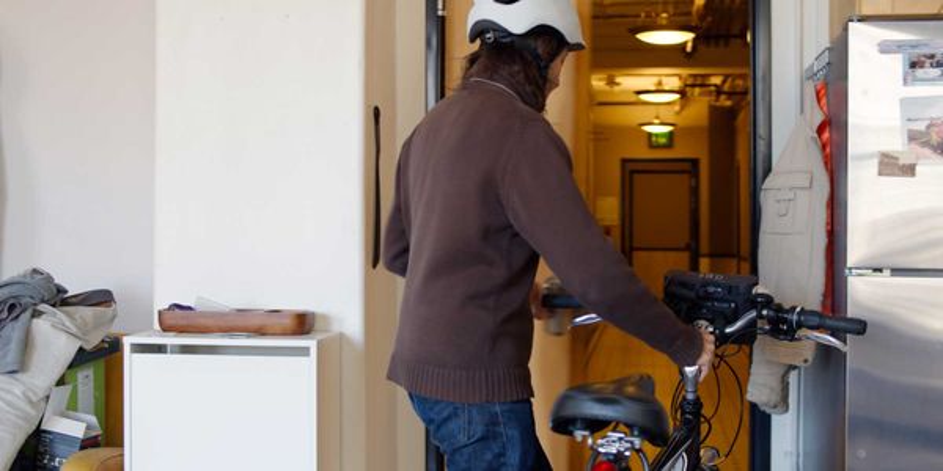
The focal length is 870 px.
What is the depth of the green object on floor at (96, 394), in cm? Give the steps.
Opposite edges: (112, 334), (109, 441)
Physical span: about 37.7 cm
Span in pixels = sqrt((112 - 109)^2 + (441 - 334)^2) = 107 px
Distance from the camera = focal length * physical span / span in pixels = 870 * 37.7 / 107 = 306.5 cm
